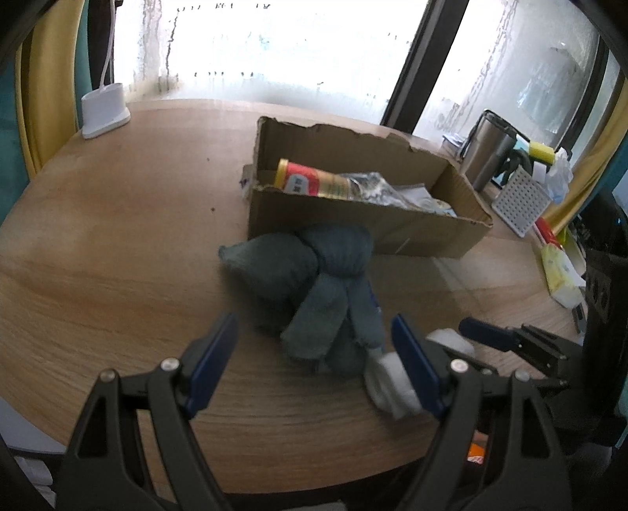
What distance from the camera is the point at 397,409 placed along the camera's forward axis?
12.9 cm

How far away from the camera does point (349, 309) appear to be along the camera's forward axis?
0.153 meters

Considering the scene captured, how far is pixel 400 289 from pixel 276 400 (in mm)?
145

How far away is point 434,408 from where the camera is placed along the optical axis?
0.061 metres

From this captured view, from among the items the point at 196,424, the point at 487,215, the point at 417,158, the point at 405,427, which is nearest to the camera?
the point at 196,424

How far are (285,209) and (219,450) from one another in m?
0.168

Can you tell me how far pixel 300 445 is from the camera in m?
0.118

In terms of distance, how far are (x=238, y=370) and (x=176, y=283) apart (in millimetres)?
81

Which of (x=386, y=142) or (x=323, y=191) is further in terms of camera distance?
(x=386, y=142)

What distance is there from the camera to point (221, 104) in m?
0.391

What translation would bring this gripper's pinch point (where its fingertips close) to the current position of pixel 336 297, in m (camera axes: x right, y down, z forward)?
(0.015, -0.008, 0.018)

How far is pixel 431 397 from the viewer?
2.53 inches

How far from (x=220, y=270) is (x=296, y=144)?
15.8 cm

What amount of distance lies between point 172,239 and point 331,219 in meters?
0.138

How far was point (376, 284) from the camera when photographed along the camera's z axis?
20.9 cm

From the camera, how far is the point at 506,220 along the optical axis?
1.202 feet

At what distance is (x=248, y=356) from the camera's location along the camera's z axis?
14.7 centimetres

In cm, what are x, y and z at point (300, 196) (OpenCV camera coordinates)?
(-0.8, -3.8, 15.6)

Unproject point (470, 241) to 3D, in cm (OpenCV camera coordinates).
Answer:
(17.8, -1.5, 23.1)

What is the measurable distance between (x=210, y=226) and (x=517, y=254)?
1.580 ft

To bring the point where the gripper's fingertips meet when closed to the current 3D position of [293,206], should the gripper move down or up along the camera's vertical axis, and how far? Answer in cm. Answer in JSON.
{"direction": "up", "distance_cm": 6.8}

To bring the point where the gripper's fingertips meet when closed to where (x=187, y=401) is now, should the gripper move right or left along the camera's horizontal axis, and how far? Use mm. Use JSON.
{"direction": "left", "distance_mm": 40}

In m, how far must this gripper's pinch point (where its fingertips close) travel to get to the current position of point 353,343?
0.037

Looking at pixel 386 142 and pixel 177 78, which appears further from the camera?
pixel 177 78

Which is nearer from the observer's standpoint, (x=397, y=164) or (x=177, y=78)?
(x=397, y=164)

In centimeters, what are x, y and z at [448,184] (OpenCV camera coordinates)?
(18.8, -9.7, 28.7)

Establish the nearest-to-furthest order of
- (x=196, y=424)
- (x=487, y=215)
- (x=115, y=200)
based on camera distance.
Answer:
1. (x=196, y=424)
2. (x=115, y=200)
3. (x=487, y=215)
